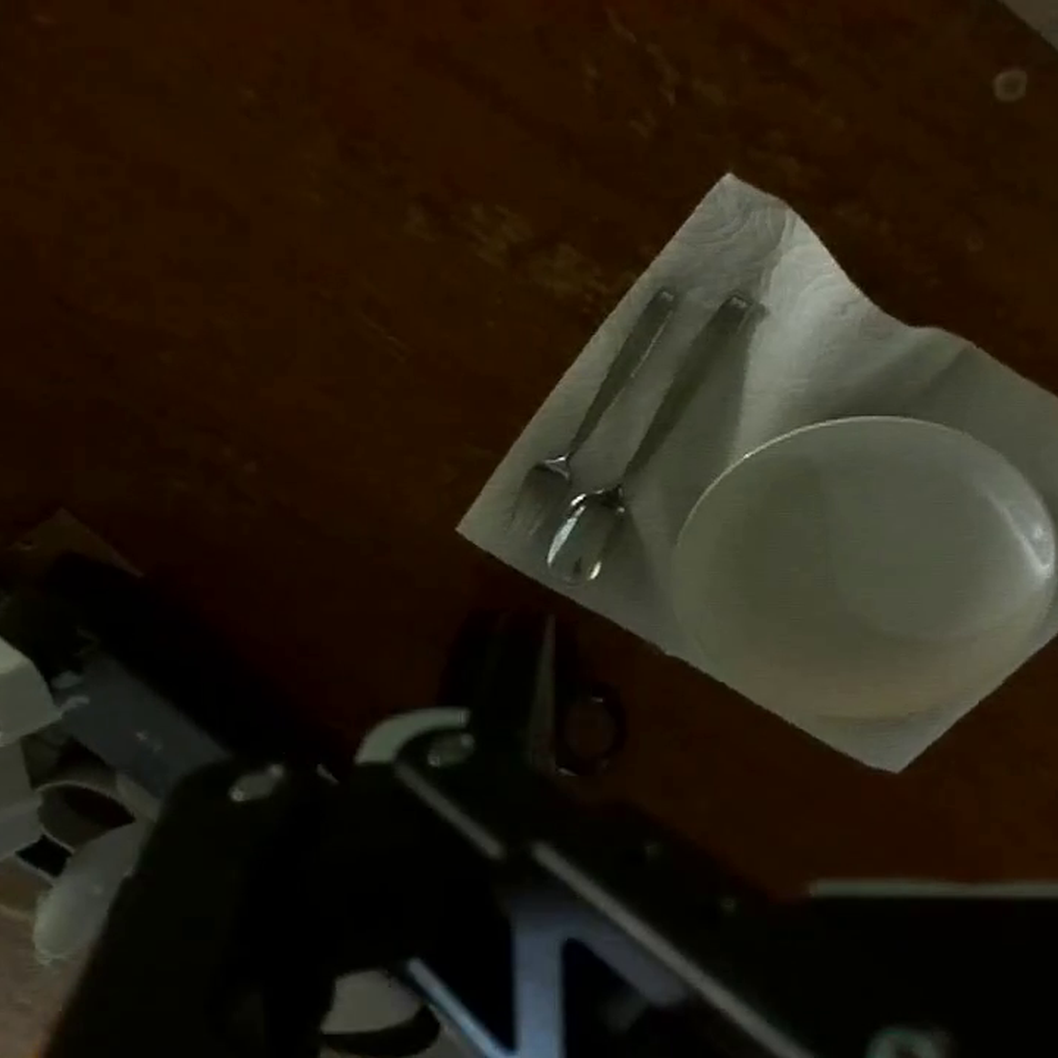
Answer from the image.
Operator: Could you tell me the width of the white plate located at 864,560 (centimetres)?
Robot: Around 21.5 cm
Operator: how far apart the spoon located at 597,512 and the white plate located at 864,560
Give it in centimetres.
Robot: Around 16.0 cm
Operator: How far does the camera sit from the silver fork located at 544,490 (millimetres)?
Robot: Around 635 mm
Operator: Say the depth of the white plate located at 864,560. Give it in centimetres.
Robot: Around 63.4 cm
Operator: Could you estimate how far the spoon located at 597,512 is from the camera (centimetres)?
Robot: Around 62.9 cm
